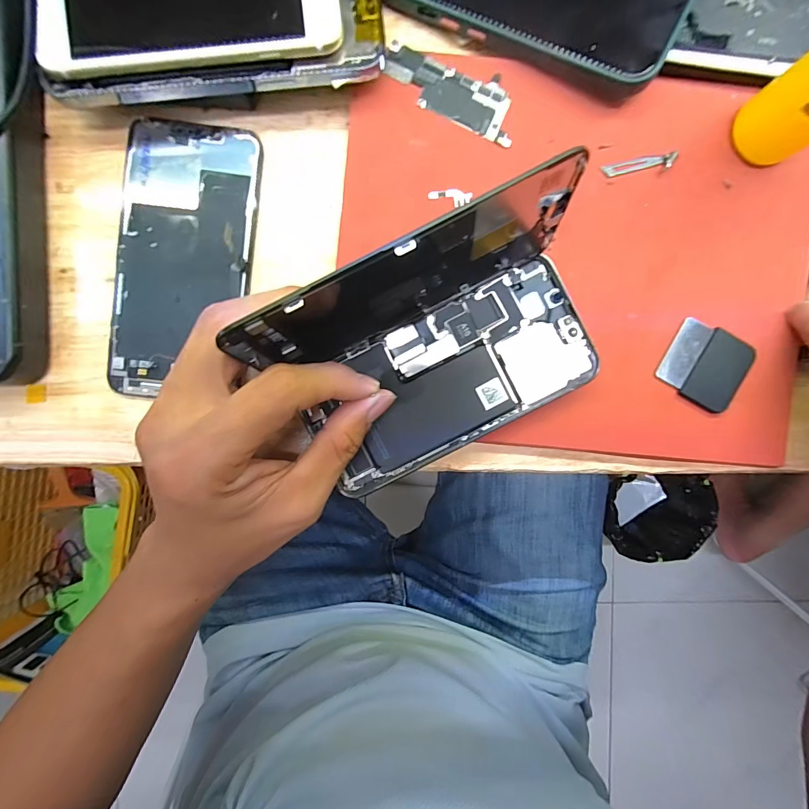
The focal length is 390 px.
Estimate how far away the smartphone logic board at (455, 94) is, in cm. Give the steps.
Edge pixels: (384, 56), (506, 116)
True size ≈ 6.9 cm
Size in pixels = √((506 - 384)² + (116 - 56)²) = 136 px
Distance = focal length × true size / size in pixels = 390 × 6.9 / 136 = 19.8 cm
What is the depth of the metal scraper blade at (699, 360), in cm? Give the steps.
Edge pixels: (670, 344), (741, 385)
True size ≈ 4.3 cm
Size in pixels = √((741 - 670)² + (385 - 344)²) = 82 px
Distance = focal length × true size / size in pixels = 390 × 4.3 / 82 = 20.5 cm
